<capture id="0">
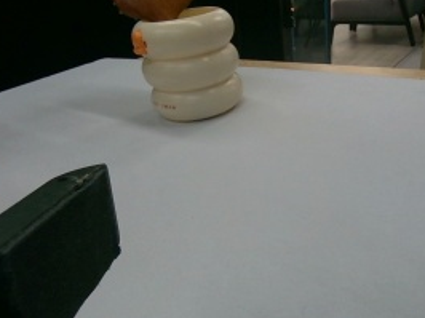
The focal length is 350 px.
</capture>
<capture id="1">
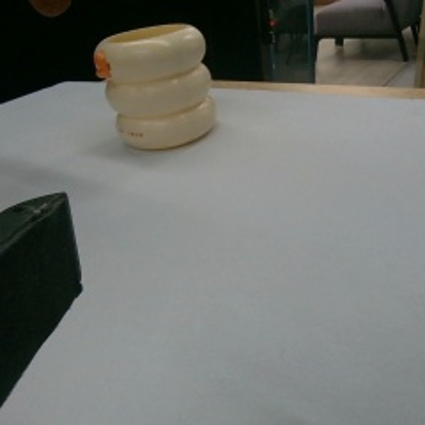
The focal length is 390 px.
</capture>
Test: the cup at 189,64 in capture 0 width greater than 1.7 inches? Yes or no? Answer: Yes
